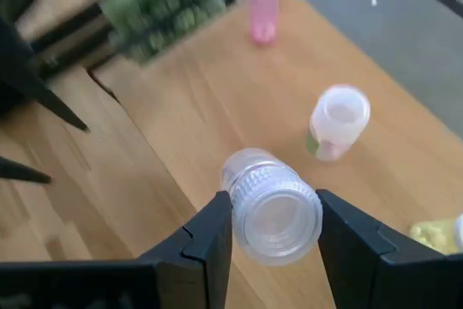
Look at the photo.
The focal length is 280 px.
Tell me the width of the small whitish bottle located at (339,118) in the real world. In cm, please. A rough figure will do. Don't use digits.
three centimetres
How far apart are the pink bottle located at (263,21) and the small whitish bottle located at (339,118) in real space, point to point (cm)? A rough figure will do. Don't use digits.
twelve centimetres
